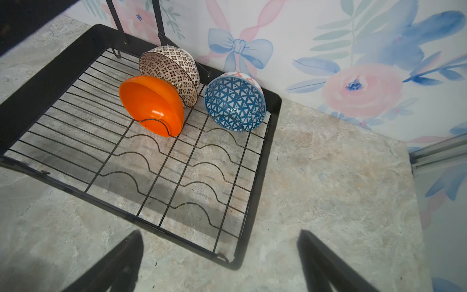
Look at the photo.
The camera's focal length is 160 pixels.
(1) Would the fingertips stop short of being level with the orange bowl at pixel x=149, y=97 if the gripper moved 500 mm the way it points? Format: JSON
Solution: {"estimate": false}
(2) Looking at this image, if the gripper moves 400 mm forward, will the fingertips stop short of the white lattice bowl at pixel x=167, y=63? Format: JSON
Solution: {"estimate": false}
(3) Tell me: which way should the gripper move sideways to avoid the white lattice bowl at pixel x=167, y=63, left or right? Format: JSON
Solution: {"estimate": "right"}
(4) The orange bowl at pixel x=149, y=97 moves left: farther from gripper? Format: JSON
Solution: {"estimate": true}
(5) Down or up — which way should the gripper shift in the frame to retreat from the orange bowl at pixel x=149, y=97? Format: JSON
Solution: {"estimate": "down"}
